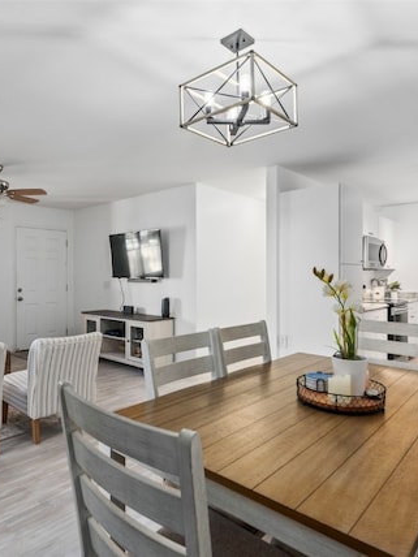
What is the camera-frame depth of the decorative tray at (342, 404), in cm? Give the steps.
Edge pixels: (295, 387), (385, 401)
Real span parallel to the image plane ≈ 33.7 cm
Span in pixels = √((385 − 295)² + (401 − 387)²) = 91 px
Focal length ≈ 390 px
Distance = focal length × real span / span in pixels = 390 × 33.7 / 91 = 144.4 cm
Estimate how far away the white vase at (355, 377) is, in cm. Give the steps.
Edge pixels: (357, 356), (357, 396)
Real span parallel to the image plane ≈ 15.2 cm
Span in pixels = 396 − 356 = 40 px
Distance = focal length × real span / span in pixels = 390 × 15.2 / 40 = 148.2 cm
